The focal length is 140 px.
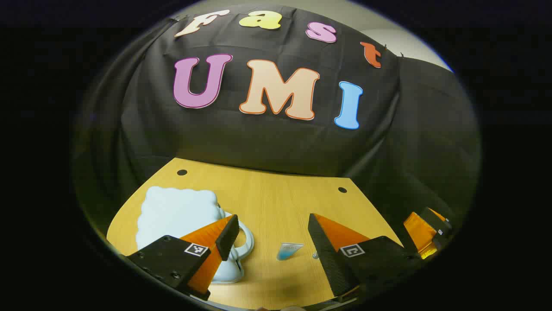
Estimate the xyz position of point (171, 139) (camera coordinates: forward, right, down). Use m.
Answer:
(0.604, -0.576, -0.115)

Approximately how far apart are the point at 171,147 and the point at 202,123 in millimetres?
279

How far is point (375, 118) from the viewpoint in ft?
2.030

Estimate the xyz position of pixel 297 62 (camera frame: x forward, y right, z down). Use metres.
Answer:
(0.457, 0.096, -0.465)

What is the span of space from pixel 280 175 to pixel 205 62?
2.467 ft

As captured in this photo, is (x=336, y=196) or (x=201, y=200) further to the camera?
(x=336, y=196)

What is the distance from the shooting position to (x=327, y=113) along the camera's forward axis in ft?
1.944

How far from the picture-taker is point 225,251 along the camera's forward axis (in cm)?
8.5

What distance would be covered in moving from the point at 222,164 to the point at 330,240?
0.720m

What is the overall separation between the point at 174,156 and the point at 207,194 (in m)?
0.563

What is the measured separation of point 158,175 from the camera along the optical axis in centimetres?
50.1

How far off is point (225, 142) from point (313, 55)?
63.6 cm

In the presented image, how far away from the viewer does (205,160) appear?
2.261ft

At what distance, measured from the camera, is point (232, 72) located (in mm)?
459

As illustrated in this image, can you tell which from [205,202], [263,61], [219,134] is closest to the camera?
[205,202]

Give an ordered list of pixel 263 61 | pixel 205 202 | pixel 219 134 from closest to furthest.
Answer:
1. pixel 205 202
2. pixel 263 61
3. pixel 219 134

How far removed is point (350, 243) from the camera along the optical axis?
72mm

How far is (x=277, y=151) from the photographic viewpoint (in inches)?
26.88

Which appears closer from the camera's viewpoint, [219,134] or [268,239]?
[268,239]

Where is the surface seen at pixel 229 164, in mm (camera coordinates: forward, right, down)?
(715, -248, 44)

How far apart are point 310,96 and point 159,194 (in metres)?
0.666

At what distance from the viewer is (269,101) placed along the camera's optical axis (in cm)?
54.3
